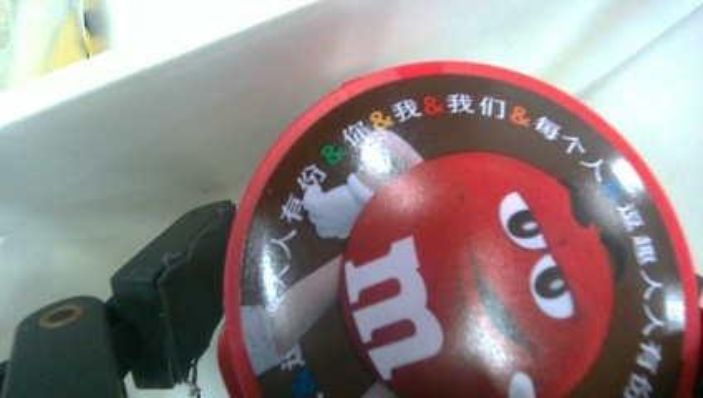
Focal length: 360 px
Do you have the red candy tub in sight? Yes or no?
yes
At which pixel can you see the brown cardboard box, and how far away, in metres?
I don't see any brown cardboard box in this image.
